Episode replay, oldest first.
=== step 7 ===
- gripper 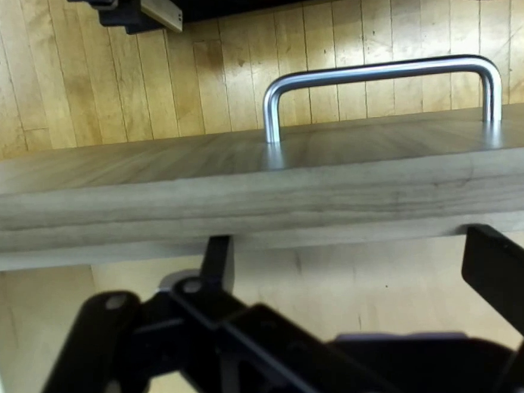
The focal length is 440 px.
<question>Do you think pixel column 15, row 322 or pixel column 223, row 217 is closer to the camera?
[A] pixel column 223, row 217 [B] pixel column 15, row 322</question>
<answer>[A]</answer>
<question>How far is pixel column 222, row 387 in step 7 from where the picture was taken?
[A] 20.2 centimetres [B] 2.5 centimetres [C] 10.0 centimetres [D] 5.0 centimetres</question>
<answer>[C]</answer>
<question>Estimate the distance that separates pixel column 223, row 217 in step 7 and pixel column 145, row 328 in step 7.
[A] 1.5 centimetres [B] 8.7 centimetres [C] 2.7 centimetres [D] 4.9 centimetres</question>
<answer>[D]</answer>
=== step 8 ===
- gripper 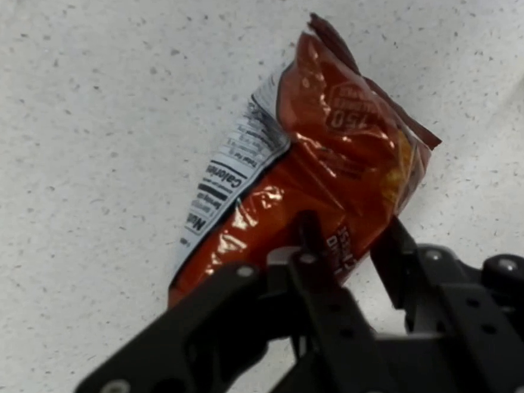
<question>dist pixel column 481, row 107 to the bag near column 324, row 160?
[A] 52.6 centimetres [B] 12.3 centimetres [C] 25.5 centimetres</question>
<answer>[B]</answer>
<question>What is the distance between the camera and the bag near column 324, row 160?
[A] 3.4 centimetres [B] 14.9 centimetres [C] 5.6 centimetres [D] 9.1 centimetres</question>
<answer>[B]</answer>
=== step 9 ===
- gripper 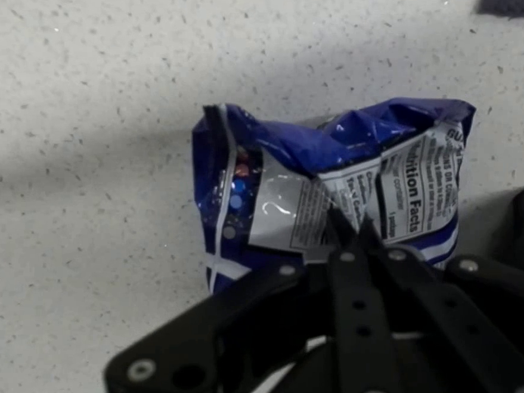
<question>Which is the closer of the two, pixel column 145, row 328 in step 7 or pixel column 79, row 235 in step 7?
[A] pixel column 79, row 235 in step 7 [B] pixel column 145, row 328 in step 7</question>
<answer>[B]</answer>
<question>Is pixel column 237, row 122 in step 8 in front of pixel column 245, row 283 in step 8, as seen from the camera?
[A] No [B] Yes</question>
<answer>[A]</answer>
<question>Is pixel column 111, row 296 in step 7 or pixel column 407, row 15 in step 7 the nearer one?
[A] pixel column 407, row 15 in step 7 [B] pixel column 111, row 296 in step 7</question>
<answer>[B]</answer>
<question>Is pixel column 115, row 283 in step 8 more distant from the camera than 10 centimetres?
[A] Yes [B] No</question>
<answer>[A]</answer>
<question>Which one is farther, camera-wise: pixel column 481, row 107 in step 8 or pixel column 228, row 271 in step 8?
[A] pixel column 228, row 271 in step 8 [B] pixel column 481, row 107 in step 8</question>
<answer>[B]</answer>
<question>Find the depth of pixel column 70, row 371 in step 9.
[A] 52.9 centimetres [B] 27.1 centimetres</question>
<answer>[B]</answer>
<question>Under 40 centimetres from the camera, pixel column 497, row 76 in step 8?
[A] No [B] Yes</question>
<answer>[B]</answer>
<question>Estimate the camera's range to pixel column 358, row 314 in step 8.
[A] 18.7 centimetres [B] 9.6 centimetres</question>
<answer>[B]</answer>
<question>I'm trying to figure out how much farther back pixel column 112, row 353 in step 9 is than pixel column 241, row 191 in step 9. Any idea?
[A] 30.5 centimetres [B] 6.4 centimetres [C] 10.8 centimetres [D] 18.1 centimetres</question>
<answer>[C]</answer>
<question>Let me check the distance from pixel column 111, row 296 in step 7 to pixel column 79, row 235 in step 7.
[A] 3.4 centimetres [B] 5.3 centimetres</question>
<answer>[B]</answer>
